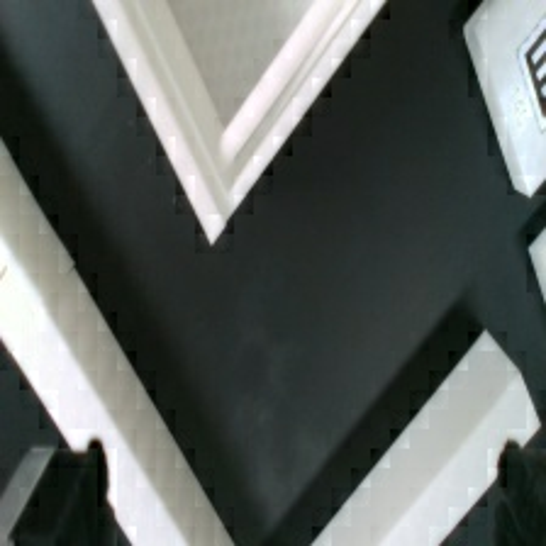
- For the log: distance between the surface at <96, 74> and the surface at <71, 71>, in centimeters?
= 1.1
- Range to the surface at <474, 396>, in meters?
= 0.190
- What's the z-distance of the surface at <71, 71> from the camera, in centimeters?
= 17.7
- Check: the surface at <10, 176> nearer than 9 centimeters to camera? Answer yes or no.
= No
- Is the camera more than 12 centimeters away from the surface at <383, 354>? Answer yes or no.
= Yes
